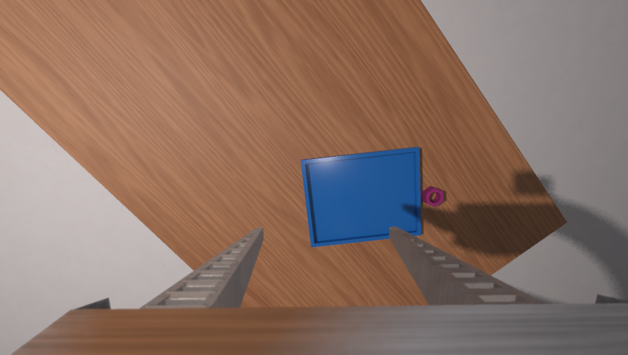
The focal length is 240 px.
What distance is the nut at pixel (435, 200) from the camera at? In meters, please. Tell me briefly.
In this image, the depth of the nut at pixel (435, 200) is roughly 0.362m.
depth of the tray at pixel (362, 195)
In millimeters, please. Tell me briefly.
Seen from the camera, the tray at pixel (362, 195) lies at a depth of 361mm.
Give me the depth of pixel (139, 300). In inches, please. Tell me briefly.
From the viewpoint of this photo, pixel (139, 300) is 44.0in away.
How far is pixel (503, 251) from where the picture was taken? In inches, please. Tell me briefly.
The z-distance from the camera to pixel (503, 251) is 15.3in.
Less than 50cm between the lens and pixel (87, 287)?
Nope
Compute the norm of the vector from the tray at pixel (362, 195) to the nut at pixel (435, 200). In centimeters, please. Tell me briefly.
distance from the tray at pixel (362, 195) to the nut at pixel (435, 200) is roughly 11.1cm
